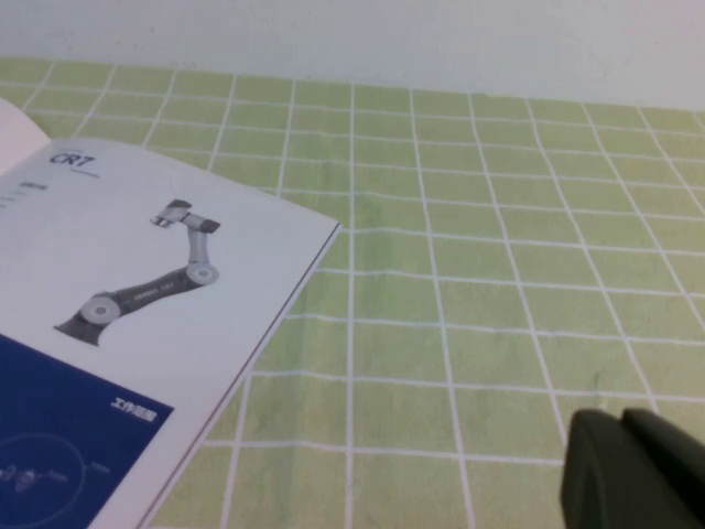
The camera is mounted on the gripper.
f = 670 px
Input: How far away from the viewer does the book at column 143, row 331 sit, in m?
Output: about 0.324 meters
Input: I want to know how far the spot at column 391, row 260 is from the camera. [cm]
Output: about 38.7 centimeters
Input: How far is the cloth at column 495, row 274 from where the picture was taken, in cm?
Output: about 38.6 centimeters
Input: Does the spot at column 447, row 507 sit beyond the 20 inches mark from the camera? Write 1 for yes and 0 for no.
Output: 0
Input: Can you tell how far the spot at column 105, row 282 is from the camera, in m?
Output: about 0.347 meters
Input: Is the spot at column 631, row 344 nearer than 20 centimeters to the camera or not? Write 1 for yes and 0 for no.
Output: 0
